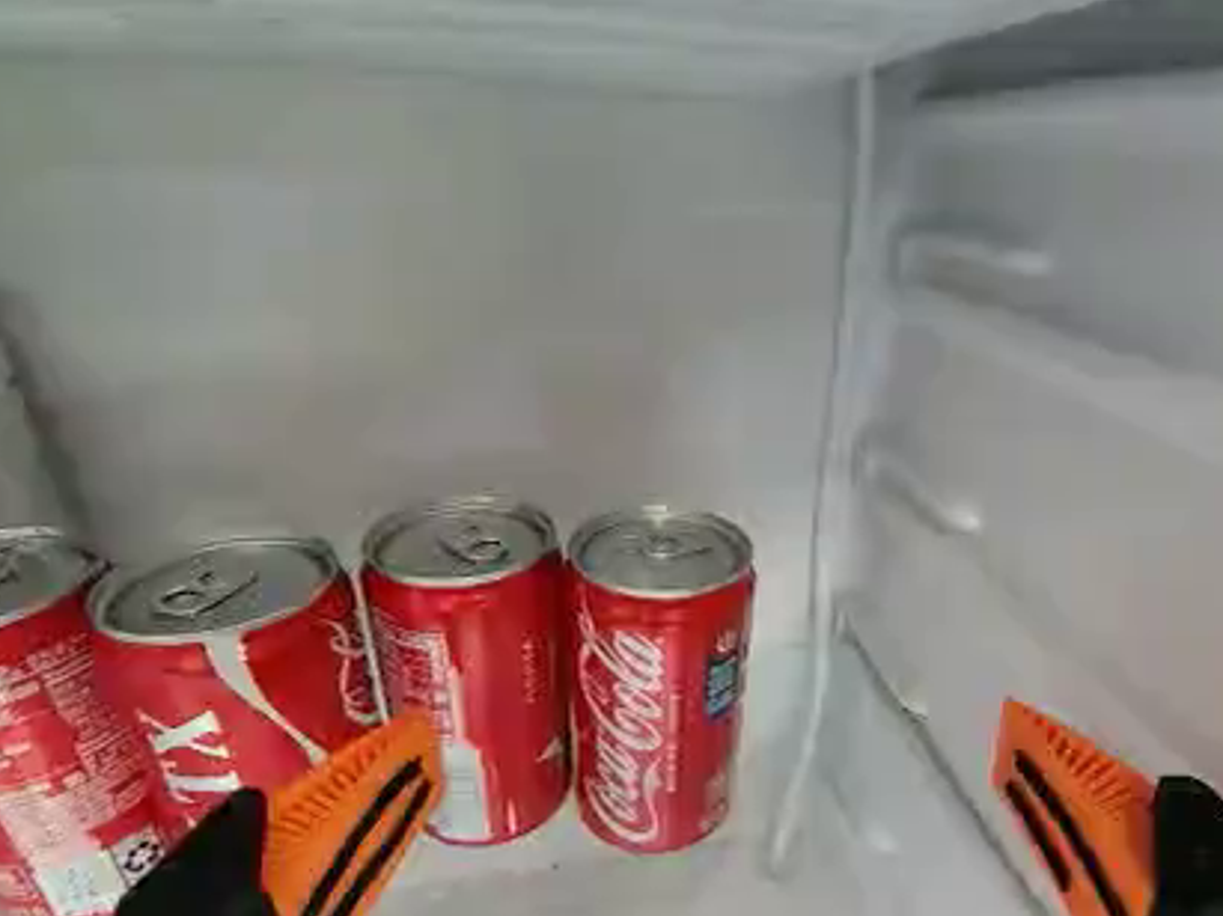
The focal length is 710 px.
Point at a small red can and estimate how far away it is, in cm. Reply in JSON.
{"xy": [662, 578], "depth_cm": 19.8}
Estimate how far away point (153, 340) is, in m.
0.24
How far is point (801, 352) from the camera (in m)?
0.30
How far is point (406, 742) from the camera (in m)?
0.17
